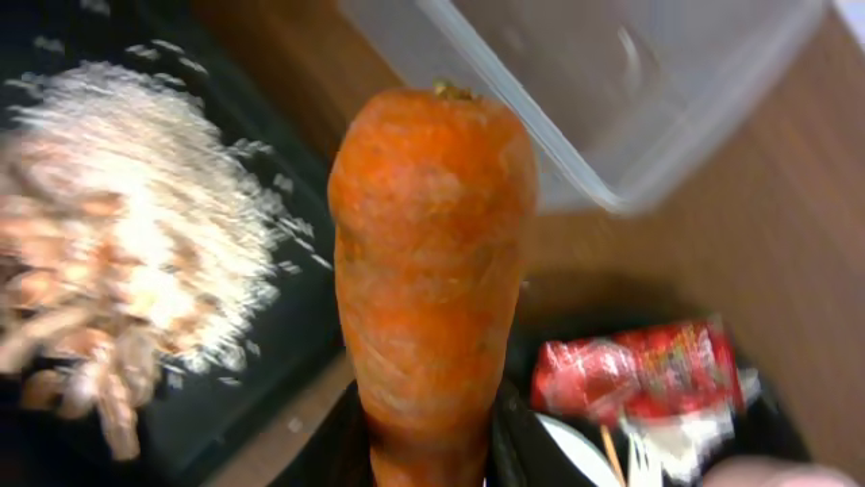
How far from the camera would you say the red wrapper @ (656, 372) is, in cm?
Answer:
about 27.7 centimetres
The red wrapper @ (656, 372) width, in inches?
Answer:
about 2.1 inches
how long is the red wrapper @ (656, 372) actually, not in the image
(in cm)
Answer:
about 13.6 centimetres
